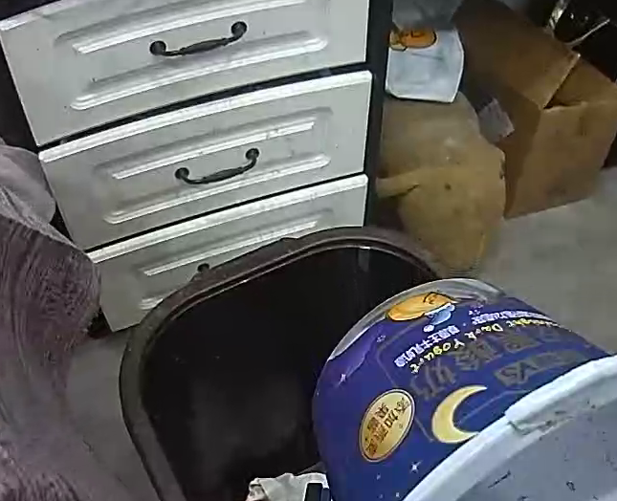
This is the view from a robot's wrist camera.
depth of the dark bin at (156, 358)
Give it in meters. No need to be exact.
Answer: Approx. 0.34 m.
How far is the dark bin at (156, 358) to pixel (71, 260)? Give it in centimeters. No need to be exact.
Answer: Approx. 9 cm.
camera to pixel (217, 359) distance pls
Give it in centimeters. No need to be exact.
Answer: Approx. 39 cm.
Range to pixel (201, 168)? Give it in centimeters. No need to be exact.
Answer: Approx. 76 cm.
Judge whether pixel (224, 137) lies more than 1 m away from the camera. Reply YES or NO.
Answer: NO.
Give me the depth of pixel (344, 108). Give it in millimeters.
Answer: Approx. 783 mm.
